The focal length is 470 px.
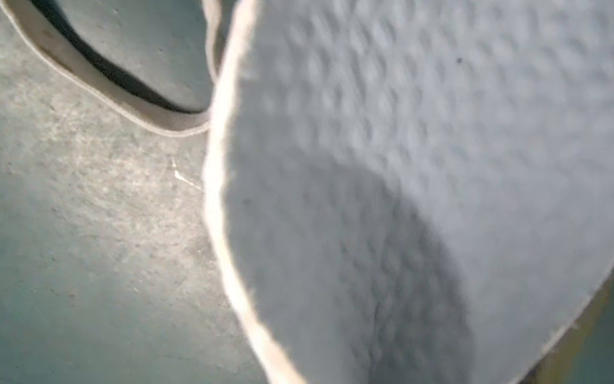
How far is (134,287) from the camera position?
7.06 inches

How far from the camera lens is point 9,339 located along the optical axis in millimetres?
189

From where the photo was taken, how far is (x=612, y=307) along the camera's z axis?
6.69 inches

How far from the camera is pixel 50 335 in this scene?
187 mm

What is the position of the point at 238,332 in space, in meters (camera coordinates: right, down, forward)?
(-0.025, 0.051, 0.182)

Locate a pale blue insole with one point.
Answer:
(440, 103)

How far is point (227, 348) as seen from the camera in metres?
0.184

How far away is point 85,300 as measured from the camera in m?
0.182

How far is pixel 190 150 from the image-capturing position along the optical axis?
0.536 ft

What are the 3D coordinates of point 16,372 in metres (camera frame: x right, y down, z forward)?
(-0.113, 0.067, 0.193)

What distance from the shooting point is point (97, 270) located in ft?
0.585
